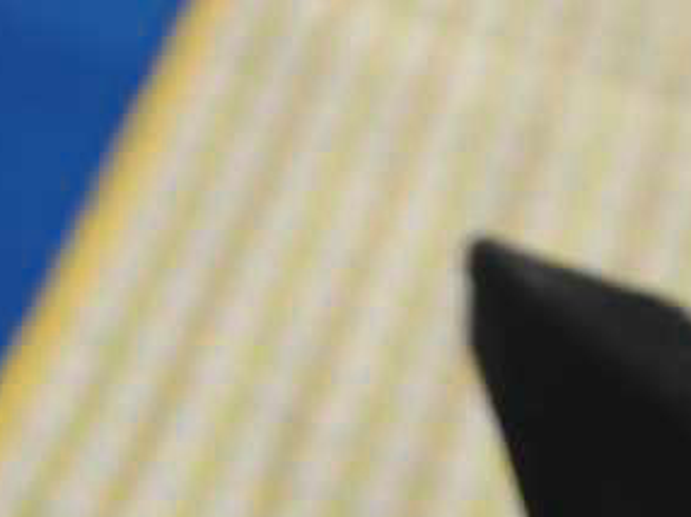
**What depth would a depth sensor at the camera report for point <303, 165>? A rough figure will do.**
approximately 329 millimeters

**Depth estimate for point <689, 117>, please. A rough figure will do.**
approximately 353 millimeters

**Does the camera see point <93, 448> from a shorter distance than point <556, 136>?**
yes

**What is the Euclidean distance between point <146, 320> and point <556, 136>? A rough figure will do.**
approximately 103 millimeters

**I want to know how far point <93, 448> is from point <484, 20>. A rough figure will do.**
approximately 140 millimeters

**How far is point <689, 117> from point <303, 165>? A rough figure will do.**
approximately 90 millimeters

